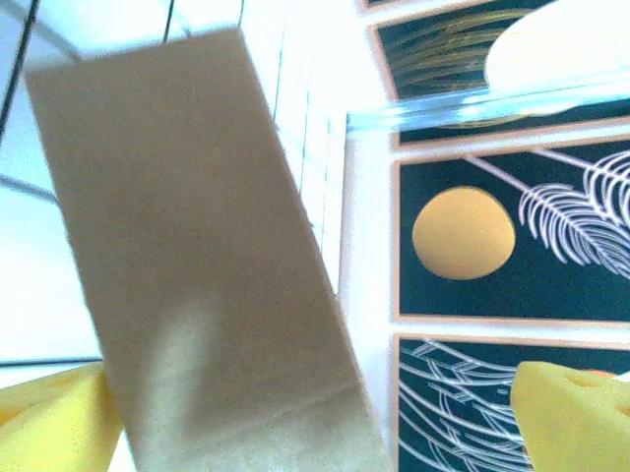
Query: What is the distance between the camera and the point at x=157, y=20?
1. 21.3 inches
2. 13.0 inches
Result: 2
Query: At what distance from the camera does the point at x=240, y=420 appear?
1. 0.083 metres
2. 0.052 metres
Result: 1
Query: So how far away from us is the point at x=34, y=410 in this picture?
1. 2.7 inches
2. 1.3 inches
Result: 1
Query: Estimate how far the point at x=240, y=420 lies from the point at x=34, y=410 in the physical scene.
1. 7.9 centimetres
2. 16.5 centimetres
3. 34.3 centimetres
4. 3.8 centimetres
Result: 4
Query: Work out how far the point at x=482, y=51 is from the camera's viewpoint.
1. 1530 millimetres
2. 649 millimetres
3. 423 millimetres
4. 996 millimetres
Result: 2
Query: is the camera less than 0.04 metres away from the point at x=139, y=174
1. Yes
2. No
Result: 2
